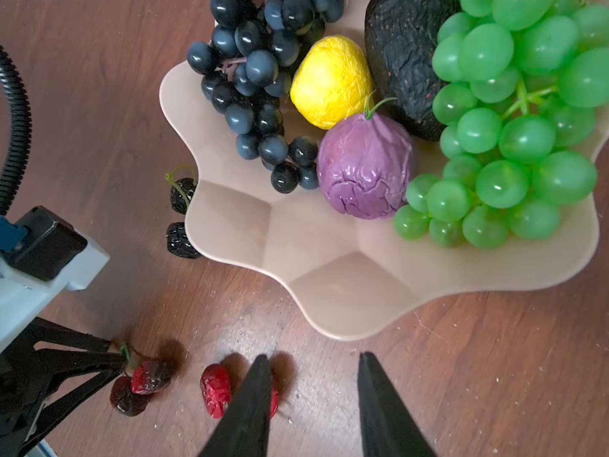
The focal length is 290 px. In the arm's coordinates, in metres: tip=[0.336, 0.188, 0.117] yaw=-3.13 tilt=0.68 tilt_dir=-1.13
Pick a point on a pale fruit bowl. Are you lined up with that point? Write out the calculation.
Pale fruit bowl: pixel (358, 277)
Spot straight below the gripper: (340, 336)
Error right in the image ≈ 0.004 m
Error up in the image ≈ 0.022 m
Image right, in the arm's axes = (cos(yaw), sin(yaw)) = (cos(-3.13), sin(-3.13)) = (-1.000, -0.012)
Image up, in the arm's axes = (-sin(yaw), cos(yaw)) = (0.012, -1.000)
Move = error right · image right + error up · image up = 0.004 · (-1.000, -0.012) + 0.022 · (0.012, -1.000) = (-0.004, -0.022) m
New position = tip + move = (0.336, 0.188) + (-0.004, -0.022) = (0.332, 0.166) m
Distance to move = √((-0.004)² + (-0.022)²) = 0.022 m
Lined up (within 0.02 m)? 0.022 ≥ 0.02, so no
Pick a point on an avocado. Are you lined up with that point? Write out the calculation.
Avocado: pixel (412, 5)
Spot straight below the gripper: (340, 336)
Error right in the image ≈ 0.040 m
Error up in the image ≈ 0.152 m
Image right, in the arm's axes = (cos(yaw), sin(yaw)) = (cos(-3.13), sin(-3.13)) = (-1.000, -0.012)
Image up, in the arm's axes = (-sin(yaw), cos(yaw)) = (0.012, -1.000)
Move = error right · image right + error up · image up = 0.040 · (-1.000, -0.012) + 0.152 · (0.012, -1.000) = (-0.038, -0.152) m
New position = tip + move = (0.336, 0.188) + (-0.038, -0.152) = (0.298, 0.036) m
Distance to move = √((-0.038)² + (-0.152)²) = 0.157 m
Lined up (within 0.02 m)? 0.157 ≥ 0.02, so no
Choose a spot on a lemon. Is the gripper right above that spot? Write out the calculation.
Lemon: pixel (332, 85)
Spot straight below the gripper: (340, 336)
Error right in the image ≈ -0.007 m
Error up in the image ≈ 0.126 m
Image right, in the arm's axes = (cos(yaw), sin(yaw)) = (cos(-3.13), sin(-3.13)) = (-1.000, -0.012)
Image up, in the arm's axes = (-sin(yaw), cos(yaw)) = (0.012, -1.000)
Move = error right · image right + error up · image up = -0.007 · (-1.000, -0.012) + 0.126 · (0.012, -1.000) = (0.009, -0.126) m
New position = tip + move = (0.336, 0.188) + (0.009, -0.126) = (0.345, 0.062) m
Distance to move = √(0.009² + (-0.126)²) = 0.126 m
Lined up (within 0.02 m)? 0.126 ≥ 0.02, so no
